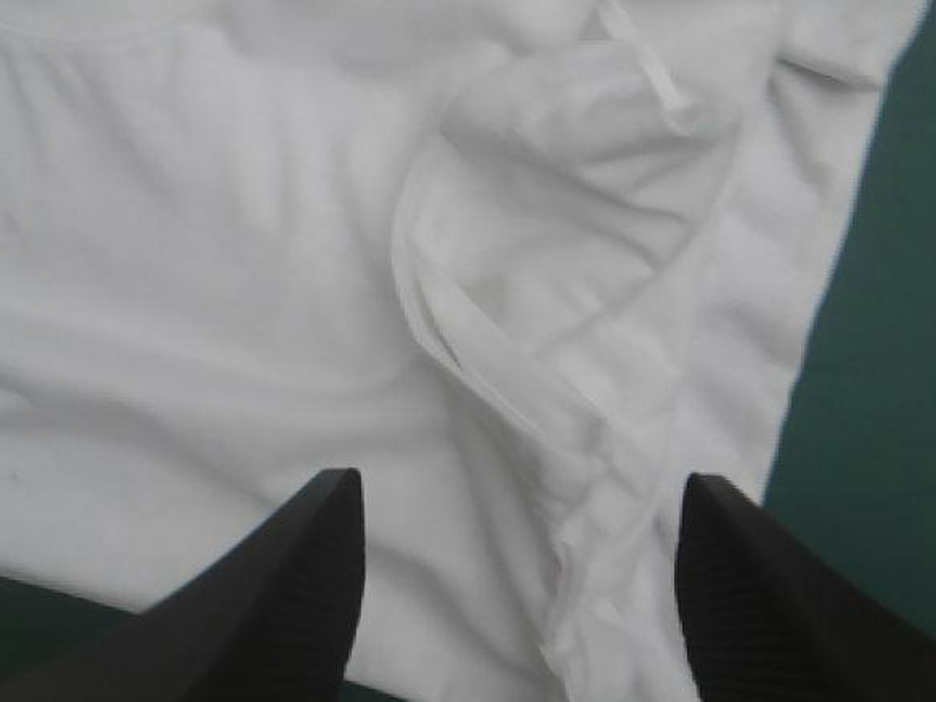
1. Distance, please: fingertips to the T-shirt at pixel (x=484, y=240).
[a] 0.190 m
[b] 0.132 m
b
